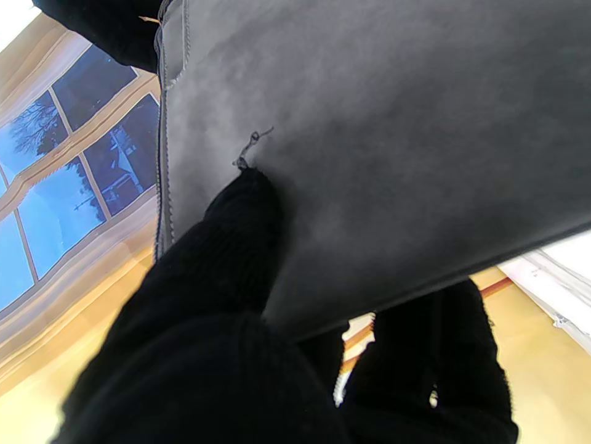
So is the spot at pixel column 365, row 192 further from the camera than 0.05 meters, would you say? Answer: yep
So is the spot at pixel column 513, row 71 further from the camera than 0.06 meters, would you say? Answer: yep
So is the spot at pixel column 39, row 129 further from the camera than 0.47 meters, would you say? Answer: yep
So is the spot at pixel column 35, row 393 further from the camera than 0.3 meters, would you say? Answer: yep
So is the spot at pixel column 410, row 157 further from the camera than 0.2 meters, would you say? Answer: nope
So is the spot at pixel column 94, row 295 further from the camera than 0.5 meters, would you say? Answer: yep
